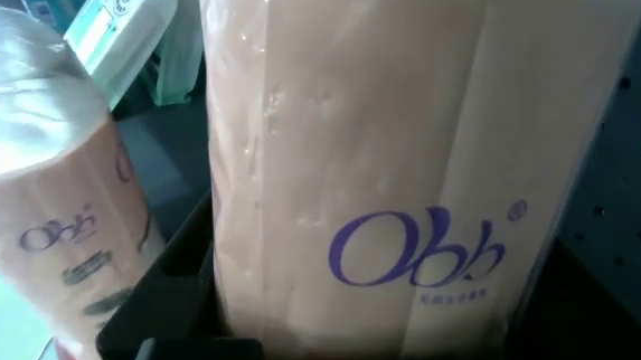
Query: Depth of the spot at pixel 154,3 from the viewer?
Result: About 43.0 centimetres.
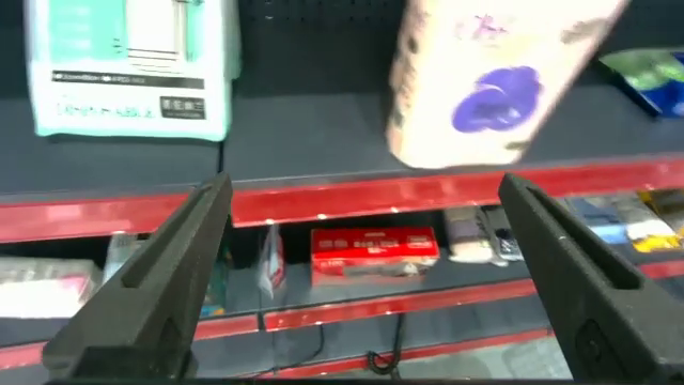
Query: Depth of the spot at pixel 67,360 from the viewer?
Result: About 6.3 centimetres.
